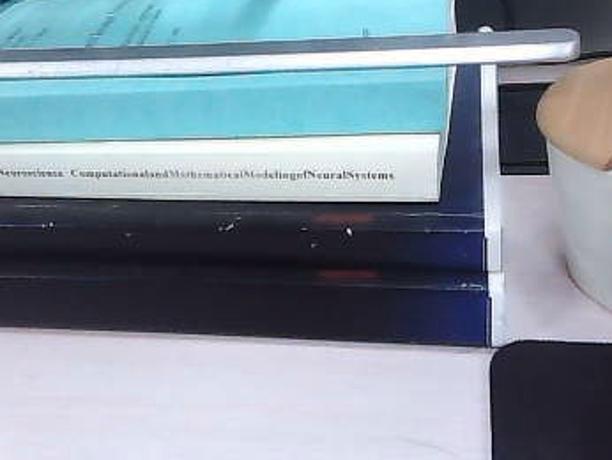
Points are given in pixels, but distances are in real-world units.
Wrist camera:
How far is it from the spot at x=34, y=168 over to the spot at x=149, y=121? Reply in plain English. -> It's about 5.9 centimetres.
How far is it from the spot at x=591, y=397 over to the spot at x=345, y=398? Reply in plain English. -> It's about 8.9 centimetres.
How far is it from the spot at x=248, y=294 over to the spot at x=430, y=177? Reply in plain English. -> It's about 8.8 centimetres.
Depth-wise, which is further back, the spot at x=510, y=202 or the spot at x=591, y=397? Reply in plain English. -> Probably the spot at x=510, y=202.
